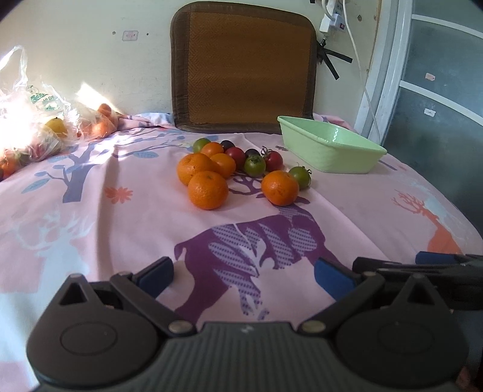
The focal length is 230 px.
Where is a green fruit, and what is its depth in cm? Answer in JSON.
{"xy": [301, 173], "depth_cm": 26.5}
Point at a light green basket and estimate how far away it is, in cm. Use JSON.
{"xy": [329, 147], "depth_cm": 30.0}
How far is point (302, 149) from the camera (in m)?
0.358
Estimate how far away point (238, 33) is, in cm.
40.5
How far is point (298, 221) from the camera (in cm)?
21.9
